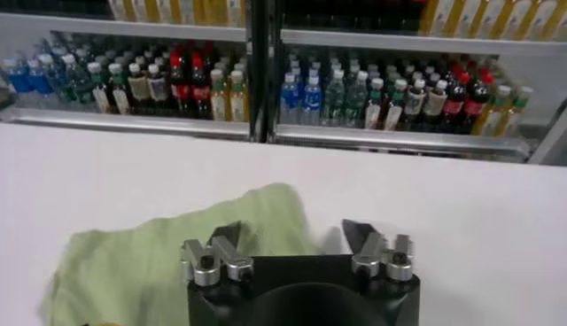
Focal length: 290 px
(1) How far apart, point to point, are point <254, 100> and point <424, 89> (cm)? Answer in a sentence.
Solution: Measured point to point, point <254, 100> and point <424, 89> are 58.9 cm apart.
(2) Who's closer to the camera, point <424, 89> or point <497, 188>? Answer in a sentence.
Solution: Looking at point <424, 89> and point <497, 188>, what sits nearer the lens is point <497, 188>.
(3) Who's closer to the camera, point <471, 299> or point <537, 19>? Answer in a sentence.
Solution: In this photo, of point <471, 299> and point <537, 19>, the one closer to the camera is point <471, 299>.
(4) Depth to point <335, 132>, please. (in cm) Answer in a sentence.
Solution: The range from the camera to point <335, 132> is 105.1 cm.
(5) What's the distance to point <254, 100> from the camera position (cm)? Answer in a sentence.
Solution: Relative to the camera, point <254, 100> sits at a depth of 94.1 cm.
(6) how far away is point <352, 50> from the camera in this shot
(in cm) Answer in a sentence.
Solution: The range from the camera to point <352, 50> is 115.0 cm.
